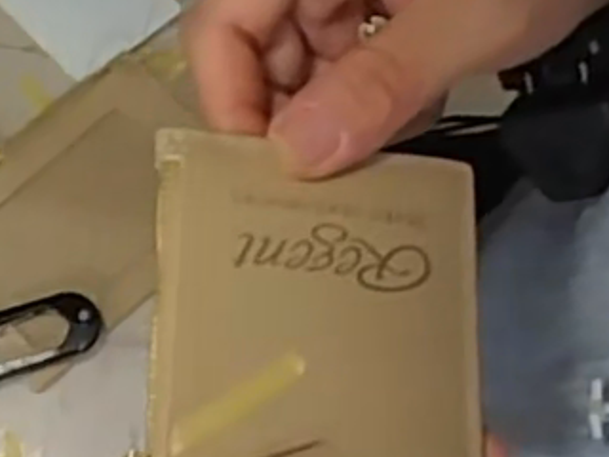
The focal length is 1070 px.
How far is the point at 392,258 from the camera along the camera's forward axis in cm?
24.4

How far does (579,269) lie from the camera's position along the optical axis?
1.065 ft

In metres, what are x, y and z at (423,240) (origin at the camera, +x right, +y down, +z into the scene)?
(0.026, 0.003, 0.249)

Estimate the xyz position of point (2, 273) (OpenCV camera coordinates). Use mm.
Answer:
(-104, 15, 356)

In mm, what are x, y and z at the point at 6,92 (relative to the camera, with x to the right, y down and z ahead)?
(-110, -51, 386)

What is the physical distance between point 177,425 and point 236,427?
0.49 inches

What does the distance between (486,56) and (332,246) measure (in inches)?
2.21

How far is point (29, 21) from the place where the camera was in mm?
398

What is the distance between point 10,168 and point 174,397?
0.18 metres

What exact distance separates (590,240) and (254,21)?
4.91 inches

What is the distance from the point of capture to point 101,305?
36.4cm

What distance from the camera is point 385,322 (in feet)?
0.78

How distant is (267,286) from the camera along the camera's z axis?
232 mm

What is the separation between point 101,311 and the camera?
0.36 m

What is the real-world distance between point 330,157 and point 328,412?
0.189 feet

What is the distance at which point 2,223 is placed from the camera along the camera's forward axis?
0.36m

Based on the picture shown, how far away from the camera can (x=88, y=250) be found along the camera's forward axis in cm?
36.8
